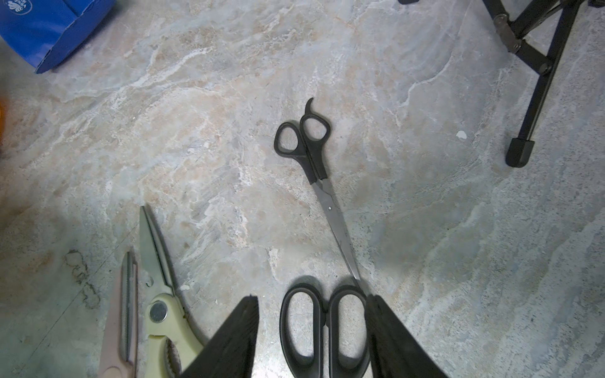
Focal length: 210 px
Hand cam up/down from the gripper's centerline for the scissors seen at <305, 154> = up
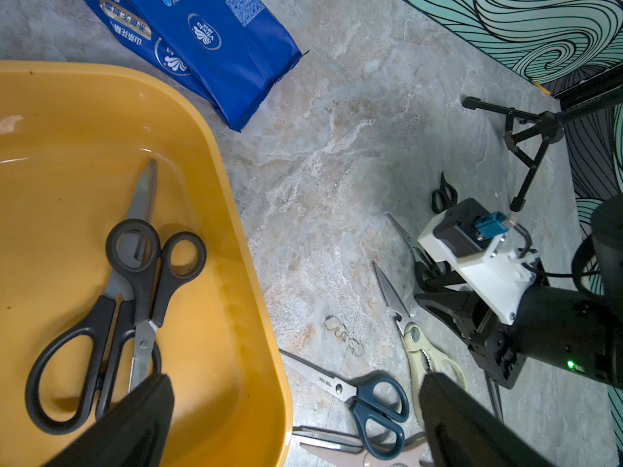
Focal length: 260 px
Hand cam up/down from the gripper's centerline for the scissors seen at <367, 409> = down
